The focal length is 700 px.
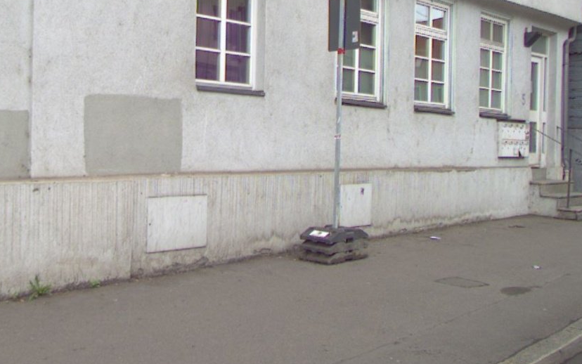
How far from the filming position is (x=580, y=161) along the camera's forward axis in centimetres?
1587

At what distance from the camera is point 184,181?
699 cm

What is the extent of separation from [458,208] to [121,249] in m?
6.72

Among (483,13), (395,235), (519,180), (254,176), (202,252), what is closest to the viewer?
(202,252)

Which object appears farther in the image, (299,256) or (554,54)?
(554,54)

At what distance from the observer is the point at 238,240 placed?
302 inches

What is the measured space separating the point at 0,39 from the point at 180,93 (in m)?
2.06

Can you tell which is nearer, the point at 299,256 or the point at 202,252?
the point at 202,252

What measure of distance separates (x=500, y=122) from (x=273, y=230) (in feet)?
20.3

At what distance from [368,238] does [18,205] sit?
425 centimetres

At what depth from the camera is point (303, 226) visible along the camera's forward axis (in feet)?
28.1

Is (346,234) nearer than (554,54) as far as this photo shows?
Yes

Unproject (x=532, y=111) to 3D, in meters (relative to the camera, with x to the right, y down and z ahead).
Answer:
(4.25, -1.26, 13.84)

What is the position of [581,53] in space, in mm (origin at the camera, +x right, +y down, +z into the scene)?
(5806, -2567, 15839)

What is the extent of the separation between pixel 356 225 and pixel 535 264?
6.39ft

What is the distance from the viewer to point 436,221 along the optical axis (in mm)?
11139

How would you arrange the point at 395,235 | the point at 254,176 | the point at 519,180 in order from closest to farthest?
the point at 254,176 < the point at 395,235 < the point at 519,180

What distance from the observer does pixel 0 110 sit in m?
5.45

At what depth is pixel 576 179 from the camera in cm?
1471

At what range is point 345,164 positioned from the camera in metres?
9.40

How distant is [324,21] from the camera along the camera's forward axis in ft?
29.1

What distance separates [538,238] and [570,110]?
17.2 ft

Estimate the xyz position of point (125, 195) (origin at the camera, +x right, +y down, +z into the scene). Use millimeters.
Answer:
(-1535, 125, 6359)
